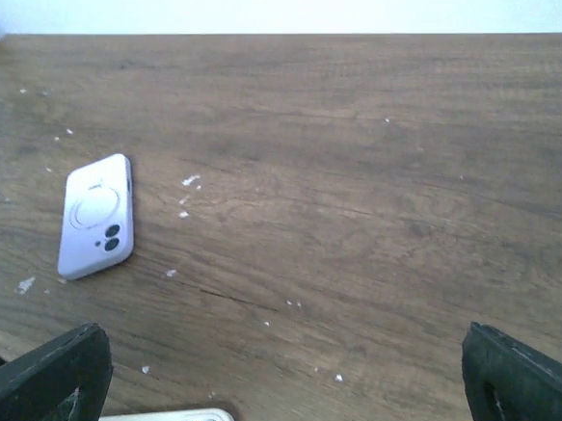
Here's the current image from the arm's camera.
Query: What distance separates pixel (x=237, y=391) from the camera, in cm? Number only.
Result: 27.9
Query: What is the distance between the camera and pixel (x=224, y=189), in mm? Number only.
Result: 400
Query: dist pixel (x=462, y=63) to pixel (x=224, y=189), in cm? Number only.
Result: 31.4
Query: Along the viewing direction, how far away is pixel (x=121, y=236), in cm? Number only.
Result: 37.2
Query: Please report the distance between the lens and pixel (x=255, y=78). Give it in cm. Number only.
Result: 50.3
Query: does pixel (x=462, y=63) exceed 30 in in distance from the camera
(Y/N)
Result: N
